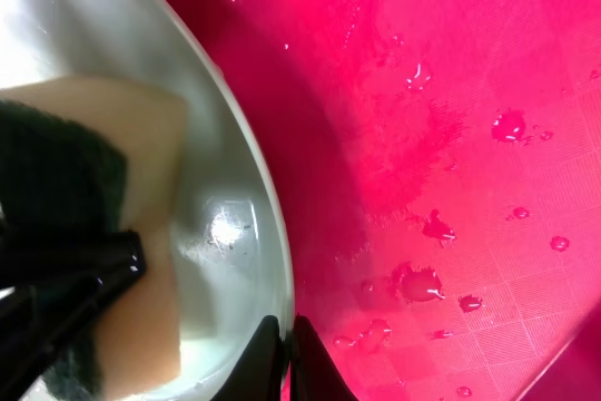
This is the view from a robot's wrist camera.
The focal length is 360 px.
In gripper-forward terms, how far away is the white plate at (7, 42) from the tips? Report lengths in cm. That'd be 4.1 centimetres.
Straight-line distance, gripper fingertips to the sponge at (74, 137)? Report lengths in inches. Approximately 2.7 inches.
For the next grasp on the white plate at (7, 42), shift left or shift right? Left, judging by the image.
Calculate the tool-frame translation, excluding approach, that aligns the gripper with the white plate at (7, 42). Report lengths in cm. It's 8.1 centimetres left and 6.9 centimetres up in the gripper's frame.
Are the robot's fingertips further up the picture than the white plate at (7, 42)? No.
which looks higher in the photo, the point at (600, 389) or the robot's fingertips The robot's fingertips are higher in the photo.
